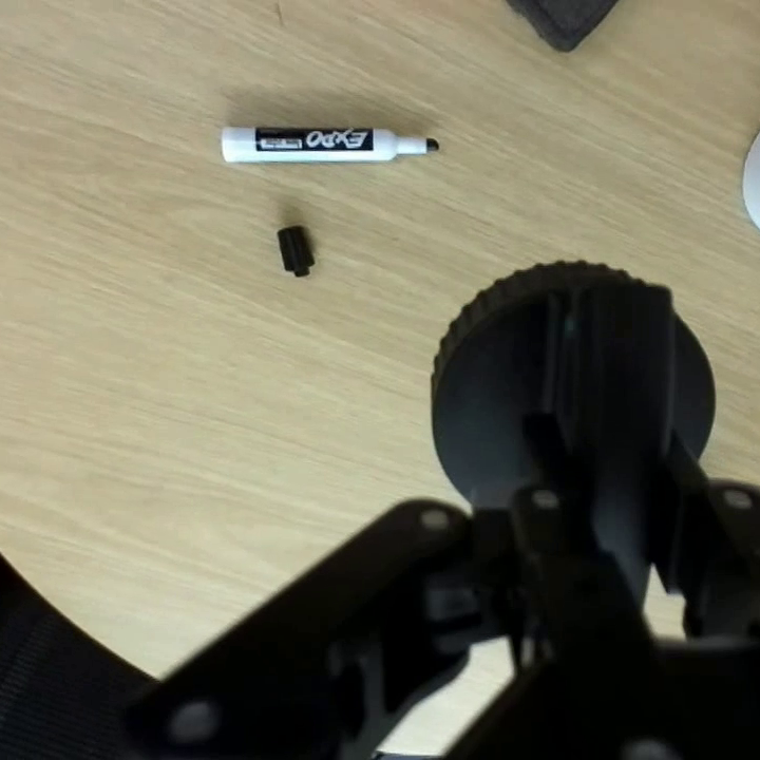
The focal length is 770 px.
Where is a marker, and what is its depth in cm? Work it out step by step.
Position in the image: (251, 144)
Endpoints: (221, 144), (437, 144)
Size in the image = 437 - 221 = 216 px
Real size ≈ 11.9 cm
Depth = focal length * real size / size in the image = 770 * 11.9 / 216 = 42.4 cm
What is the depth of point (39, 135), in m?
0.435
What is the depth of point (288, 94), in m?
0.433
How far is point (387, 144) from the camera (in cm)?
43.3
